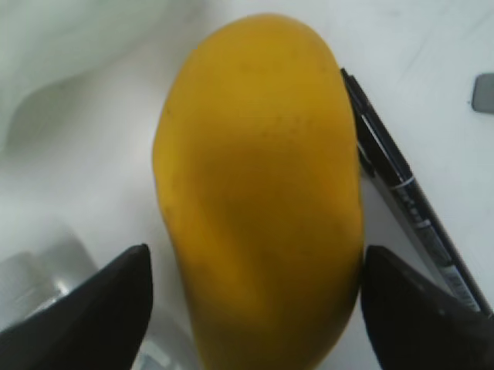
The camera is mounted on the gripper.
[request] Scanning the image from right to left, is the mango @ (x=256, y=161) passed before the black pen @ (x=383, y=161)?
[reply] no
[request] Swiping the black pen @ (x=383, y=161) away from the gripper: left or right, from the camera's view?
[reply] right
